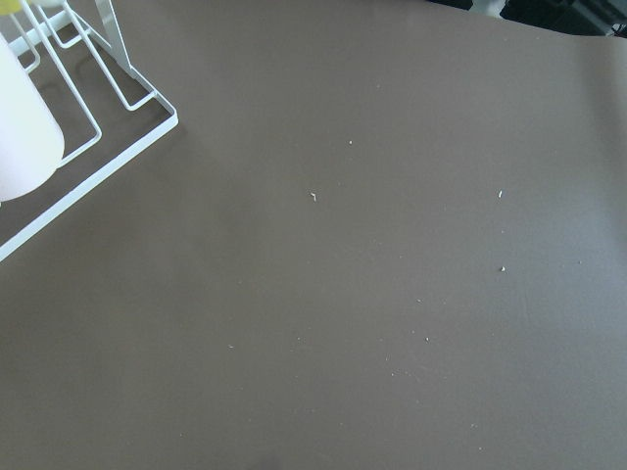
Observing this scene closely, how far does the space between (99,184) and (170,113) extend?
8.3cm

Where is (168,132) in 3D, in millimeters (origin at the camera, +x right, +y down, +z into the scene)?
(-121, -87, 377)

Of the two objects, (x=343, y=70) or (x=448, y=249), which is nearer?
(x=448, y=249)

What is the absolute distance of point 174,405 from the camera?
32.1 cm

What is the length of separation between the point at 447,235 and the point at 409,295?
0.217 ft

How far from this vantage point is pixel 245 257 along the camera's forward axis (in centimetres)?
36.0

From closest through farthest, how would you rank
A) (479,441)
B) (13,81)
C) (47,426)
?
1. (13,81)
2. (47,426)
3. (479,441)

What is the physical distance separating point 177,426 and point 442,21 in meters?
0.45

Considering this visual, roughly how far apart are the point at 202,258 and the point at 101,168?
10.2 centimetres

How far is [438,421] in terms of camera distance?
35.3 cm

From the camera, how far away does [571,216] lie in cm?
42.9

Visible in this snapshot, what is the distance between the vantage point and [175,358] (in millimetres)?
330

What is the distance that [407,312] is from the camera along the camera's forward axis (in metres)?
0.37

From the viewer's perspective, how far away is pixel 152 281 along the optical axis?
0.34 metres

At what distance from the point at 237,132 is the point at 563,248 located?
0.31 meters

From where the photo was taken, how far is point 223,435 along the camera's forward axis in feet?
1.05

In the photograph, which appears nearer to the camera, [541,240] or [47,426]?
[47,426]

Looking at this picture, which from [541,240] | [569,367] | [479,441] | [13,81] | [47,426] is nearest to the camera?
[13,81]

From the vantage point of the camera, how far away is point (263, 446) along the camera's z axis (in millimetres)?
324

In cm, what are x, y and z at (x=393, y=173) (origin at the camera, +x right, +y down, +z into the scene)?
(7.1, -5.7, 40.6)

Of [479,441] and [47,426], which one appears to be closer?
[47,426]

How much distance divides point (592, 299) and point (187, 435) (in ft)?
1.18

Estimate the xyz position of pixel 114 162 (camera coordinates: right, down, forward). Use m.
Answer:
(-0.153, -0.058, 0.349)
